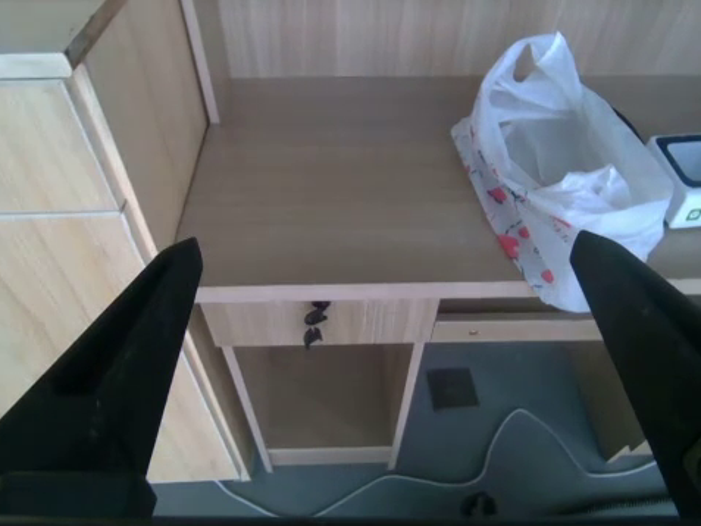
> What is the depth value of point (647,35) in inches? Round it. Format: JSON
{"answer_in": 30}
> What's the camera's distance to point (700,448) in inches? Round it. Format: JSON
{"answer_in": 3}
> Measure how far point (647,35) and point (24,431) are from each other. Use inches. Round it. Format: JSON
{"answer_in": 37}
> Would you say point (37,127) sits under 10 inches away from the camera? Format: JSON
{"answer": false}
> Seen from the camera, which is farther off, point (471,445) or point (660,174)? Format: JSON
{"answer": "point (471,445)"}
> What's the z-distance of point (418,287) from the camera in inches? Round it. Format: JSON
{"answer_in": 21}
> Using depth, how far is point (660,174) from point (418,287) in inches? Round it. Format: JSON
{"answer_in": 11}
